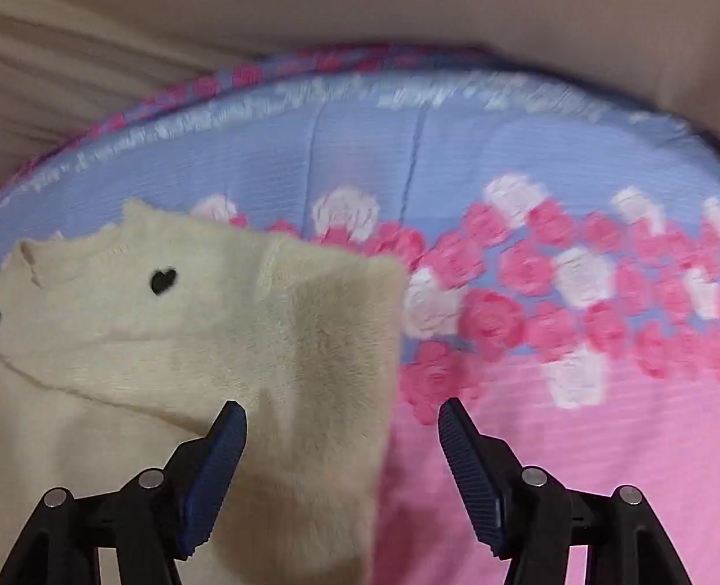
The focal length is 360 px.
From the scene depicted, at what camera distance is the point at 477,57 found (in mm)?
261

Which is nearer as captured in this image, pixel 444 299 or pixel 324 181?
pixel 444 299

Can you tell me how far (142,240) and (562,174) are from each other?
0.28m

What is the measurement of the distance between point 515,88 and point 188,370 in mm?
316

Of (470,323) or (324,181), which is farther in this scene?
(324,181)

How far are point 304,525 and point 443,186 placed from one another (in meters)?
0.18

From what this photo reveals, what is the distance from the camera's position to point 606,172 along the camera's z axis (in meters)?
0.19

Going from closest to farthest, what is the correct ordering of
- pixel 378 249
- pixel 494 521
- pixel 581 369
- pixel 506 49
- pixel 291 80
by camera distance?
pixel 494 521 → pixel 581 369 → pixel 378 249 → pixel 506 49 → pixel 291 80

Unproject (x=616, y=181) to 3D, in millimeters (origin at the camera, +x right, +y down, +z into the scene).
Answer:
(172, -78, 185)

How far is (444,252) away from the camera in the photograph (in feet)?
0.59

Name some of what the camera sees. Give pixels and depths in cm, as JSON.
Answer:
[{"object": "sweater", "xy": [168, 368], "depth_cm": 16.2}, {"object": "rose-print cloth", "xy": [601, 421], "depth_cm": 13.1}]

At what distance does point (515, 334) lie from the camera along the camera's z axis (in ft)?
0.51

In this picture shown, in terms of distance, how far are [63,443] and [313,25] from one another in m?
0.35

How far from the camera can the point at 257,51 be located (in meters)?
0.28

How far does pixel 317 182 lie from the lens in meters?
0.21

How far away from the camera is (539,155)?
201mm

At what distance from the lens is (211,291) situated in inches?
7.06

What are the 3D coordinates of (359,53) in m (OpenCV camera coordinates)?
(0.002, -0.228, 0.285)
